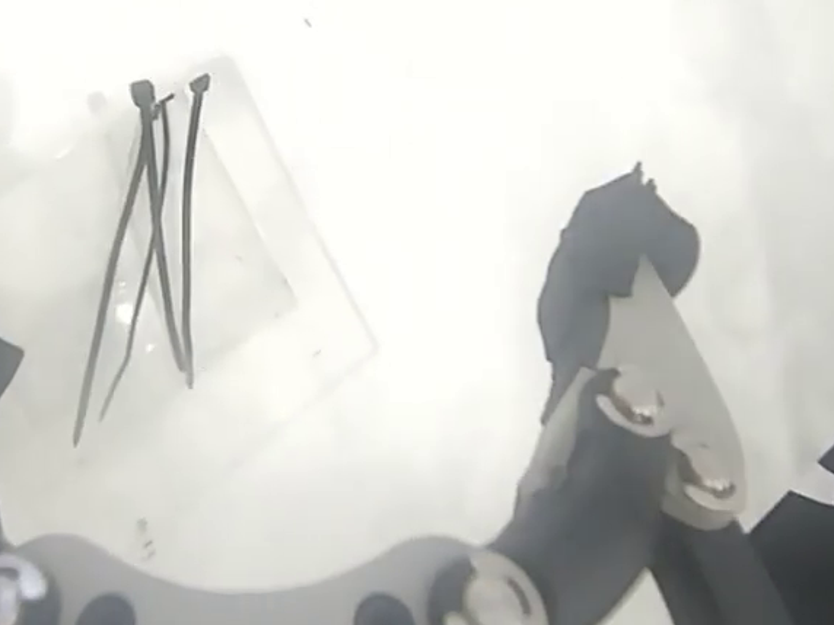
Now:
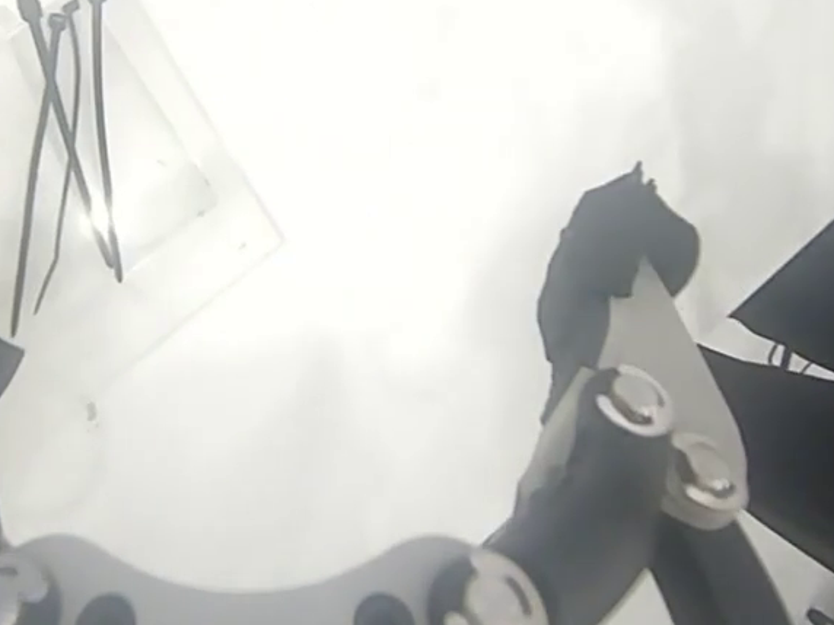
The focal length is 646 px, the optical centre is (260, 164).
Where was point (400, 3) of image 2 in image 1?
[483, 106]
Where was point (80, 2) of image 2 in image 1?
[180, 93]
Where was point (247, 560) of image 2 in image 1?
out of view
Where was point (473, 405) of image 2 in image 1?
hidden
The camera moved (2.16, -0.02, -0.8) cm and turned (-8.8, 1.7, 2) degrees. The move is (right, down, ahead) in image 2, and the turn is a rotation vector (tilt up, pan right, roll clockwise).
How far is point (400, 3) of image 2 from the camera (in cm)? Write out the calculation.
In image 1: (483, 106)
Lens distortion: small
Corrected for the turn = (483, 106) rotated by (8.8, -1.7, -2) degrees = (463, -3)
Disparity in x = 463 - 400 = 63 px
Pixels from centre = 463 - 260 = 203 px
Depth = (focal length * move right - pixels from centre * move ahead) / disparity = (646 * 2.16 - 203 * (-0.8)) / 63 = (1395.36 - (-162.4)) / 63 = 1557.76 / 63 = 24.7 cm
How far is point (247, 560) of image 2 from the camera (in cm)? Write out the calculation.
In image 1: out of view, so can't triangulate
Estimated depth: about 27.5 cm
